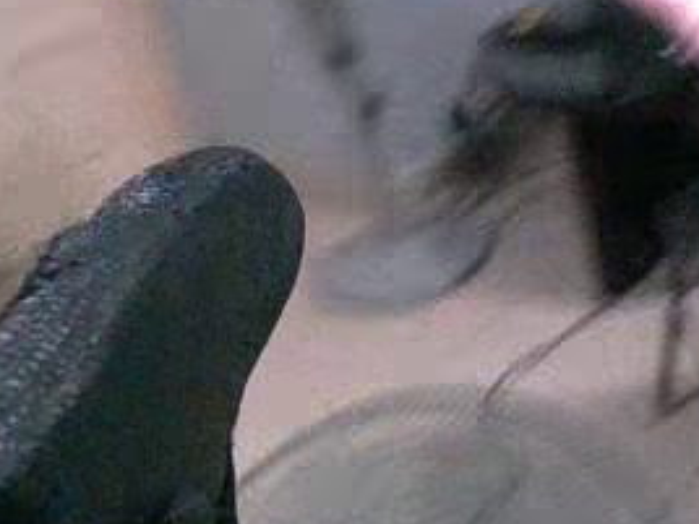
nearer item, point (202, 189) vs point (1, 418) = point (1, 418)
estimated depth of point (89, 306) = 7.2 centimetres
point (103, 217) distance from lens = 8.1 centimetres
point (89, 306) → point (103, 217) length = 1.1 centimetres
